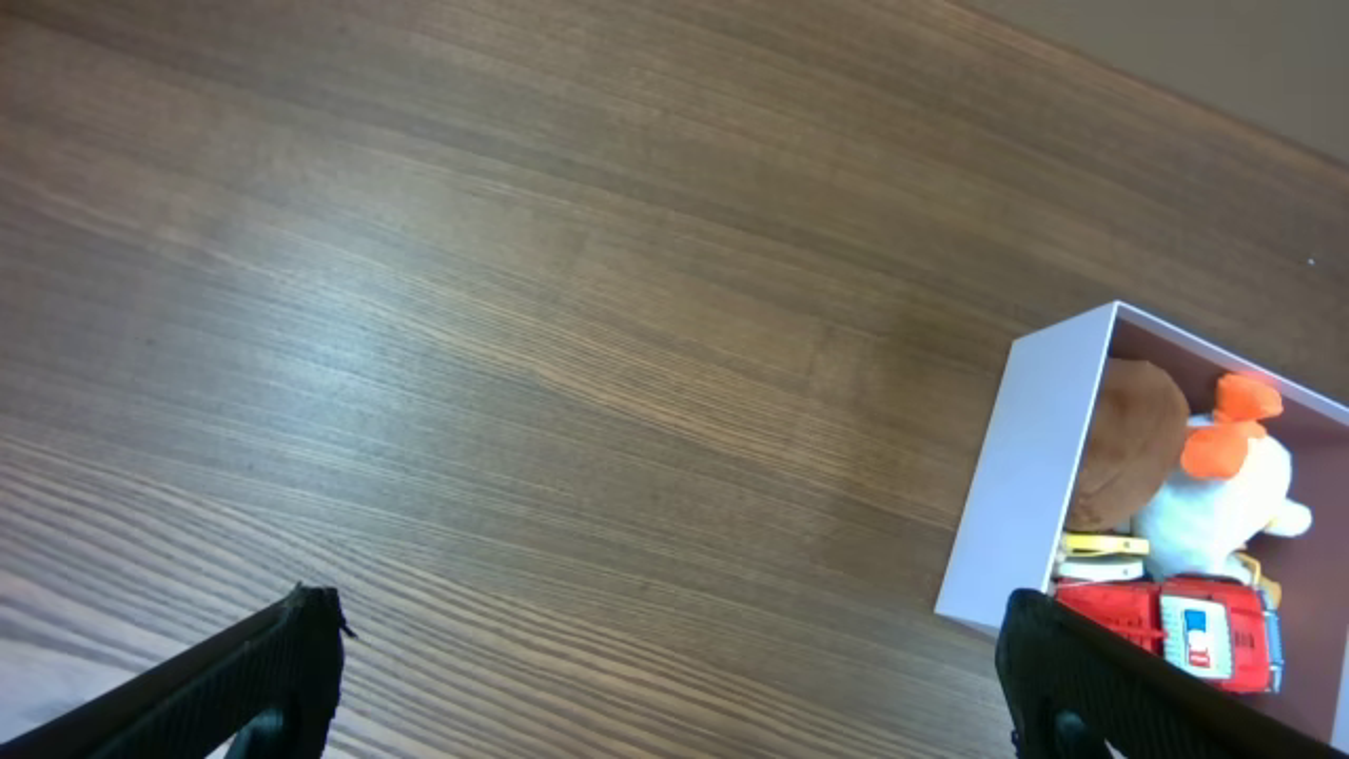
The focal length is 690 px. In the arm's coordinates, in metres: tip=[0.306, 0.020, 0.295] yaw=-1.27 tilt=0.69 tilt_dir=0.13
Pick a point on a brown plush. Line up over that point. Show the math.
Brown plush: pixel (1135, 439)
Where the gripper would land: (594, 555)
Error right in the image ≈ 0.282 m
Error up in the image ≈ 0.065 m
Image right, in the arm's axes = (cos(yaw), sin(yaw)) = (cos(-1.27), sin(-1.27)) = (0.296, -0.955)
Image up, in the arm's axes = (-sin(yaw), cos(yaw)) = (0.955, 0.296)
Move = error right * image right + error up * image up = 0.282 * (0.296, -0.955) + 0.065 * (0.955, 0.296) = (0.146, -0.250) m
New position = tip + move = (0.306, 0.020) + (0.146, -0.250) = (0.452, -0.230) m
Length of the move = sqrt(0.146^2 + (-0.250)^2) = 0.290 m
Lined up to begin with (within 0.02 m)? 0.290 >= 0.02, so no
